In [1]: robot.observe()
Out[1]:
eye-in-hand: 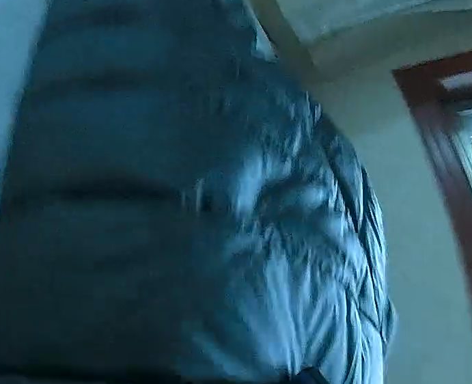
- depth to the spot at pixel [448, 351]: 0.689 m
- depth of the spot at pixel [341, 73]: 1.033 m
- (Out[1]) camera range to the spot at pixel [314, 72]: 1.033 m
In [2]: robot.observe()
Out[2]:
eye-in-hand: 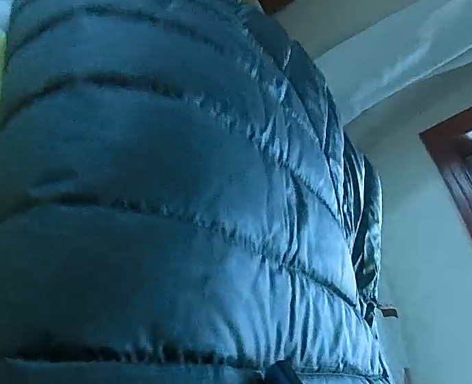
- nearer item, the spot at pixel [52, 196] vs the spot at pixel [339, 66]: the spot at pixel [52, 196]
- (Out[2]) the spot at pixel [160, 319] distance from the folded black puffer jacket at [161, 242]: 0.022 m
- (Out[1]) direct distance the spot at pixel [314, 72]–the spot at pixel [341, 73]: 0.072 m
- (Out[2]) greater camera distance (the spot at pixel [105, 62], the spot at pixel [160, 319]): the spot at pixel [105, 62]
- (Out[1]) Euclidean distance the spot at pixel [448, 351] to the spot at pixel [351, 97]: 0.634 m
